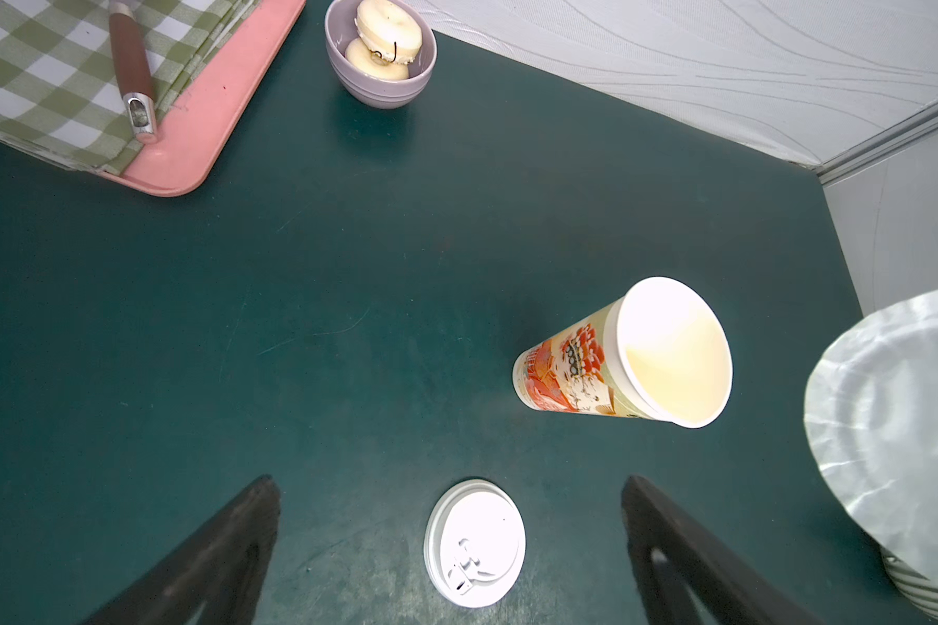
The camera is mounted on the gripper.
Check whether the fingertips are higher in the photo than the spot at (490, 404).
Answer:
No
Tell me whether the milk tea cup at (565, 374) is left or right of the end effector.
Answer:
Right
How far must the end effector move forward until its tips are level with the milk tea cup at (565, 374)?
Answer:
15.3 cm
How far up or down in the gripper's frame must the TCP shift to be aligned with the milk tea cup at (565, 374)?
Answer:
Down: 7.7 cm
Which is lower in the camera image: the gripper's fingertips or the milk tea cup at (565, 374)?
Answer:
The gripper's fingertips
